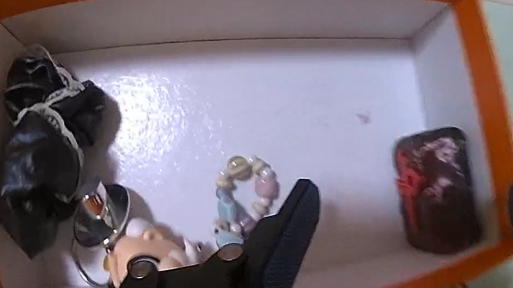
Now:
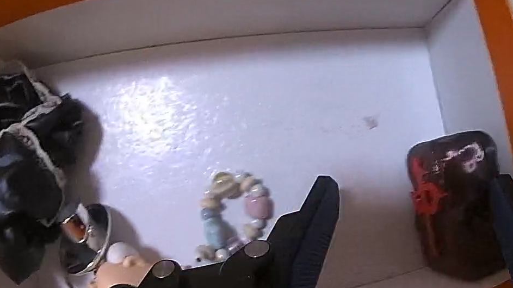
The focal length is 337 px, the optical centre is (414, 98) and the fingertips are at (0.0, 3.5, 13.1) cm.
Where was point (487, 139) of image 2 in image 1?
[460, 134]
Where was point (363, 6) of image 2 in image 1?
[360, 19]
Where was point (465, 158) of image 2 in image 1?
[441, 149]
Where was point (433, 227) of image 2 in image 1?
[413, 207]
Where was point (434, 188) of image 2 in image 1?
[414, 173]
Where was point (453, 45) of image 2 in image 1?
[436, 55]
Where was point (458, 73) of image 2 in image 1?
[440, 79]
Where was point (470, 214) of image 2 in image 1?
[447, 197]
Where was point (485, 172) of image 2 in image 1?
[459, 162]
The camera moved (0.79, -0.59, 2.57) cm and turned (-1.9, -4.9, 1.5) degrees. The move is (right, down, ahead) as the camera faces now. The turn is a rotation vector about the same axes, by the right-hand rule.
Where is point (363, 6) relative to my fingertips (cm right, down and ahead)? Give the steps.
Same point in image 1: (360, 19)
Lens distortion: small
With the camera's turn undone = (360, 19) rotated by (1.9, 4.9, -1.5) degrees = (387, 9)
Parallax in x = 387 - 363 = 24 px
Pixels from centre = 387 - 414 = -27 px
Depth = (focal length · move right - pixels from centre · move ahead) / parallax = (337 · 0.79 - (-27) · 2.57) / 24 = (266.23 - (-69.39)) / 24 = 335.62 / 24 = 14.0 cm
Right of the camera = (x - centre x) · depth / focal length = (363 - 414) · 14.0 / 337 = -2.1 cm
Down from the camera = (y - centre y) · depth / focal length = (6 - 98) · 14.0 / 337 = -3.8 cm
From the fingertips = (right, down, depth) - fingertips = (-2.1, -3.8, 14.0) - (0.0, 3.5, 13.1) = (-2.1, -7.3, 0.9) cm
Would the fingertips close on that exact spot? no
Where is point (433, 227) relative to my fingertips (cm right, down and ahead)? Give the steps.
Same point in image 1: (413, 207)
Lens distortion: too large to triangulate
Depth by eye ≈ 12.2 cm
Right of the camera ≈ 0.7 cm
Down from the camera ≈ 5.0 cm
From the fingertips = (right, down, depth) - fingertips = (0.7, 5.0, 12.2) - (0.0, 3.5, 13.1) = (0.7, 1.5, -0.9) cm
Would the fingertips close on that exact spot? maybe
